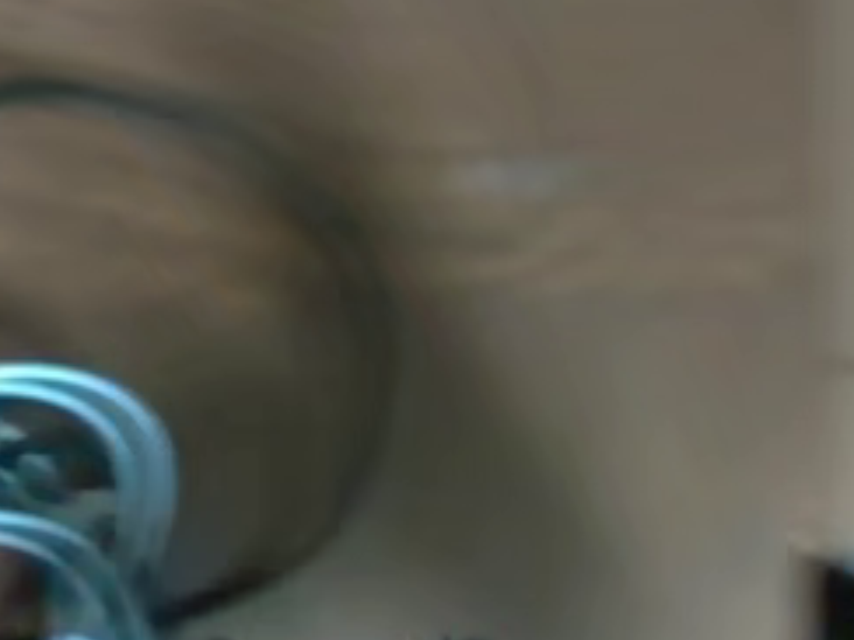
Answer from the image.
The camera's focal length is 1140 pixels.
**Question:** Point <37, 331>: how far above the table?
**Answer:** 0.000 m

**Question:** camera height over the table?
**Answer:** 0.213 m

